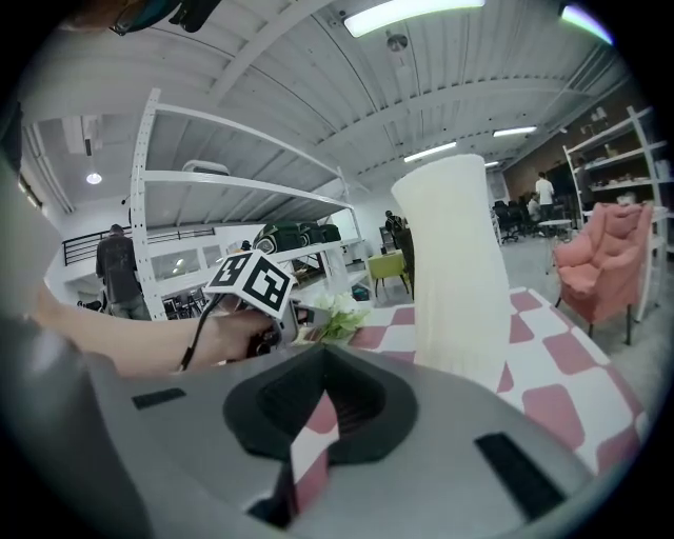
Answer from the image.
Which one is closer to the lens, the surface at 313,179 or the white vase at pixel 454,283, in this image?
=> The white vase at pixel 454,283.
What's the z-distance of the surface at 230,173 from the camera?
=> Approximately 1.11 m.
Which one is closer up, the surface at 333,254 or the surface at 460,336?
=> The surface at 460,336.
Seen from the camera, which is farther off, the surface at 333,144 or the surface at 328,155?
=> The surface at 328,155.
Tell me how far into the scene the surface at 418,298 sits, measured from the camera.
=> Approximately 0.12 m.
